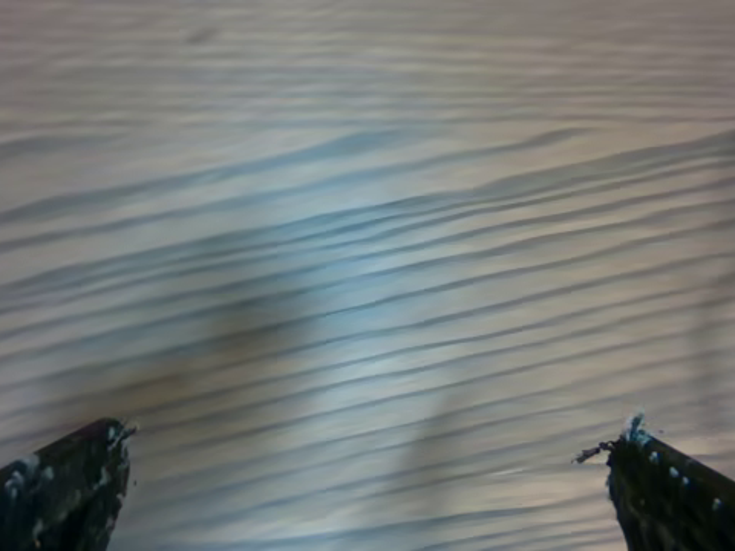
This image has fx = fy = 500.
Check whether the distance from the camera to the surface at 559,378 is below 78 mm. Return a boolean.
false
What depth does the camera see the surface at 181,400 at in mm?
149 mm
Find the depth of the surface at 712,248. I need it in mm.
191 mm
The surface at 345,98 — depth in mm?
169 mm
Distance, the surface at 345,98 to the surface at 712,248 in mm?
153 mm
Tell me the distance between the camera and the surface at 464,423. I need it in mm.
165 mm
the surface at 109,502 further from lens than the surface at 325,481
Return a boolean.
false
